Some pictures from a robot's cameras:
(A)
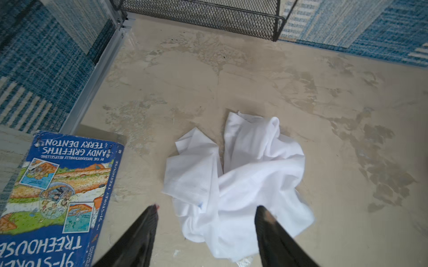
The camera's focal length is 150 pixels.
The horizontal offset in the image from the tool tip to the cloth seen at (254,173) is 0.078 m right.
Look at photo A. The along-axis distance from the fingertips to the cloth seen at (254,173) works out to 0.115 m.
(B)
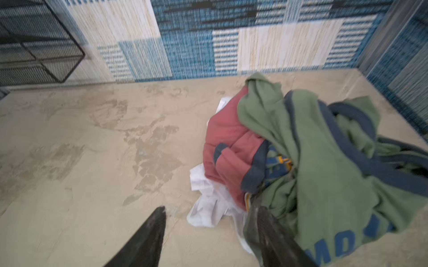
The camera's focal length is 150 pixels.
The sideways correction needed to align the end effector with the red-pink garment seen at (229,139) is 0.032 m right.
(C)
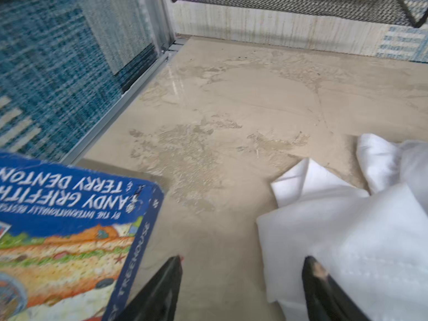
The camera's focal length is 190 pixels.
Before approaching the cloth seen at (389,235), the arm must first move 0.072 m right and 0.018 m up.
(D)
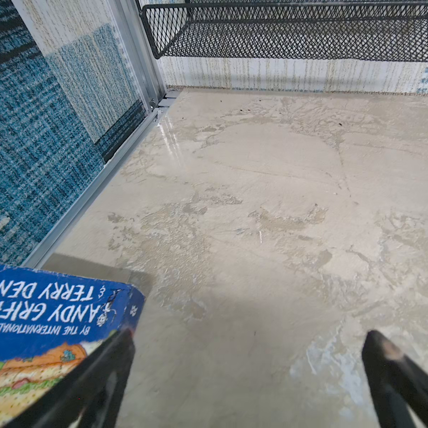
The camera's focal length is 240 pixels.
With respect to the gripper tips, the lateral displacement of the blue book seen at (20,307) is 0.145 m left.
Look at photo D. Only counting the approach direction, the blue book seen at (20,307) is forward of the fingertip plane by 0.053 m.
